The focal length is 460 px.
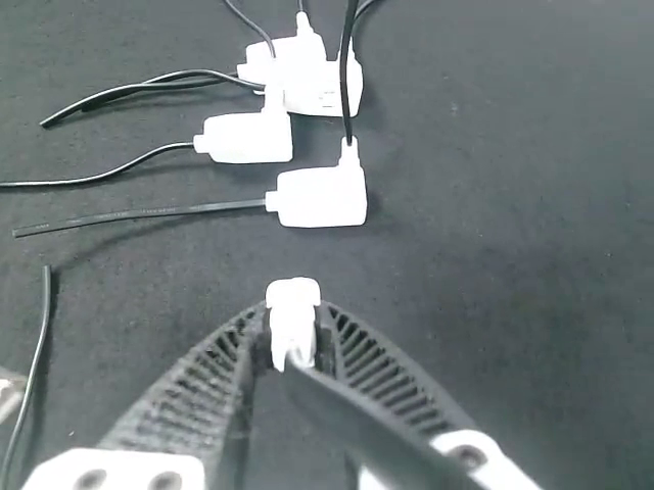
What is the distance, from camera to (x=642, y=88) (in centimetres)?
28.9

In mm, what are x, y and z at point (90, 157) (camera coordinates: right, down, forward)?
(-134, -47, 272)

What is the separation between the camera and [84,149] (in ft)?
0.898

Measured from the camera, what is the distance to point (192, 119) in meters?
0.281

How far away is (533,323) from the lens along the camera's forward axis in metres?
0.238

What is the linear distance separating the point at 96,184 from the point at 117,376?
0.109m

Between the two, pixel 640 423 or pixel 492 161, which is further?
pixel 492 161

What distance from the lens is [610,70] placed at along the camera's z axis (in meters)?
0.293

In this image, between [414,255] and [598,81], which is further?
[598,81]

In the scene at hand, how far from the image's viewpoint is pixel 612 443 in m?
0.218

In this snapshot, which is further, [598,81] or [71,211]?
[598,81]

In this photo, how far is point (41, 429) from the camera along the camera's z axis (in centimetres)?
21.9

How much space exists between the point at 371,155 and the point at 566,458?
182mm

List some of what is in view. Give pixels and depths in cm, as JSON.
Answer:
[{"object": "plug", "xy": [291, 296], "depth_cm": 12.8}]

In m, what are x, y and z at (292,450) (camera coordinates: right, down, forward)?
(-0.013, 0.099, 0.217)

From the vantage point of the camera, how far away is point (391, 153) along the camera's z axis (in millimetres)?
273

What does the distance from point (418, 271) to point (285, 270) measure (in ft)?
0.232
